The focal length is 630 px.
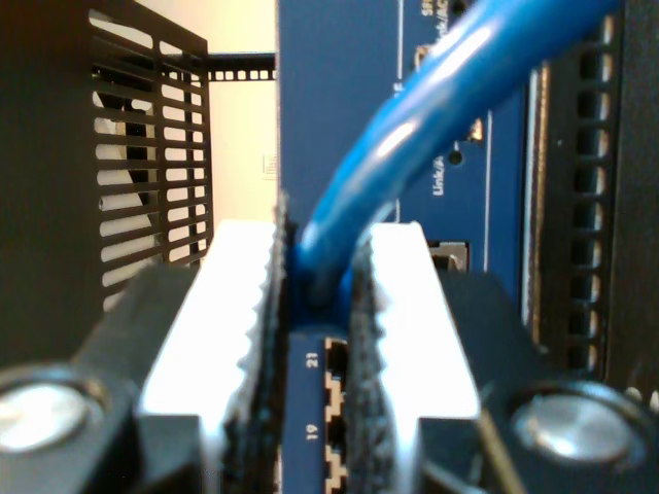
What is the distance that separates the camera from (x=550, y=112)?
94 mm

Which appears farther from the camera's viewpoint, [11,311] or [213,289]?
[11,311]

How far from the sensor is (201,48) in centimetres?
47.7

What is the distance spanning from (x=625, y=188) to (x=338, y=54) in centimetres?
5.1

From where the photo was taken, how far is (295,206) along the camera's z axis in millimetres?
112

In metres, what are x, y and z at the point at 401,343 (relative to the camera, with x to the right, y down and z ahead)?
(0.008, 0.012, 0.074)

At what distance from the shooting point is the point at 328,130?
0.358 ft

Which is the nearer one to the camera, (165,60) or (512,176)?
(512,176)

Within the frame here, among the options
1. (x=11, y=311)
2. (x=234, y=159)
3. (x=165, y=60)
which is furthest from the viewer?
(x=234, y=159)

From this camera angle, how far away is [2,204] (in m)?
0.263

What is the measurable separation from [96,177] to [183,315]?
0.898ft

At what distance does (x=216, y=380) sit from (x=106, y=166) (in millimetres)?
296

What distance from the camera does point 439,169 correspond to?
108 mm

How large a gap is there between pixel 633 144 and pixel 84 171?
283mm

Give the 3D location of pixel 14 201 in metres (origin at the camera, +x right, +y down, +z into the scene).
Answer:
(-0.137, -0.019, 0.270)

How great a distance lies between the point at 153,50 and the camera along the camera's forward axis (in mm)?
391

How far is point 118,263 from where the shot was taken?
0.357 metres

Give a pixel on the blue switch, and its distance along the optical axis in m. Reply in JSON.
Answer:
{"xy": [340, 124], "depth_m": 0.109}
